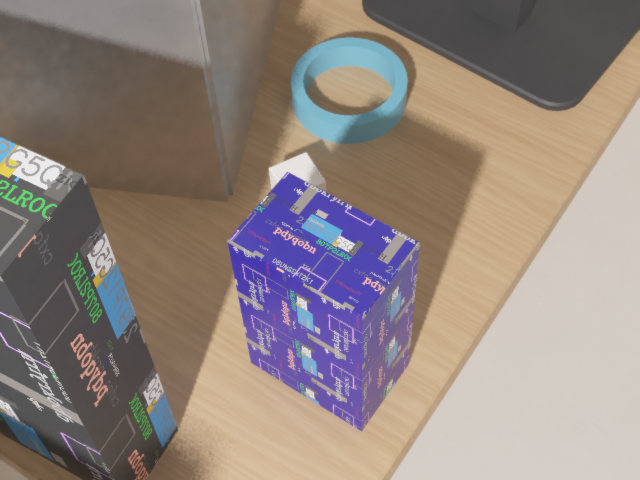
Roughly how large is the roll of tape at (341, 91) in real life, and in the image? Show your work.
Real size ≈ 9.3 cm
Edges: (292, 91), (406, 91)
Apparent size = 406 - 292 = 114 px
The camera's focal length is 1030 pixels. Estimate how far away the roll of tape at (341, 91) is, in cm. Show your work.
Depth = focal length × real size / apparent size = 1030 × 9.3 / 114 = 84.0 cm
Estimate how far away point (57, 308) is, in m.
0.493
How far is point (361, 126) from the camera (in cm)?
82.8
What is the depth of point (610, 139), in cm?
86.6
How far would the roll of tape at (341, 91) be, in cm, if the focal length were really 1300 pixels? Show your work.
Depth = focal length × real size / apparent size = 1300 × 9.3 / 114 = 106.1 cm
